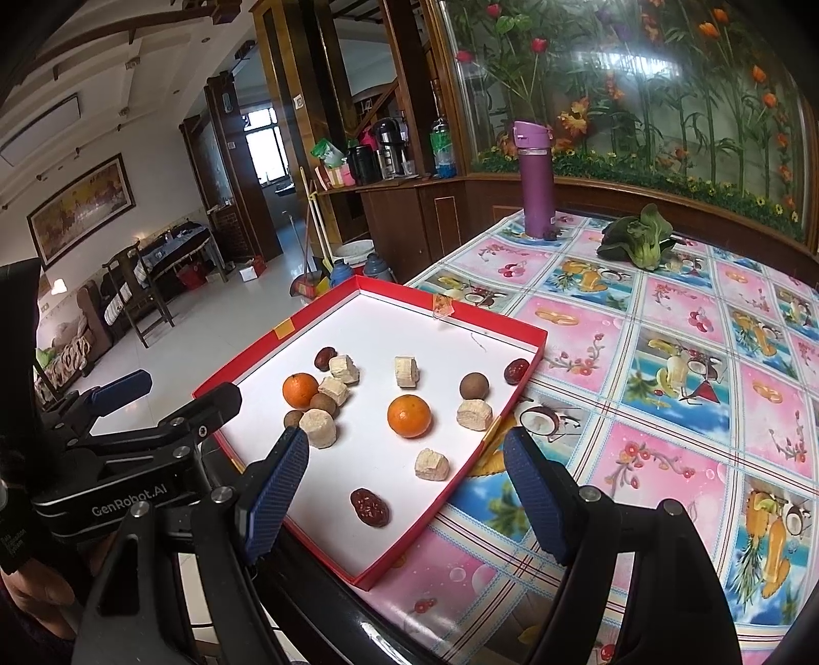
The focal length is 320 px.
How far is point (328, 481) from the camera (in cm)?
21.3
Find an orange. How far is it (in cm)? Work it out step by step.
Pixel: (408, 414)
Edge pixels: (393, 400), (425, 431)
Size in pixels = √((425 − 393)² + (431 − 400)²) = 45 px
Real size ≈ 3.3 cm
Depth = focal length × real size / size in pixels = 320 × 3.3 / 45 = 23.5 cm
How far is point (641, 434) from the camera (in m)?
0.192
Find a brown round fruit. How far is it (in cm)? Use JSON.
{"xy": [473, 384], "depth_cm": 24.7}
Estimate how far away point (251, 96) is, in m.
3.427
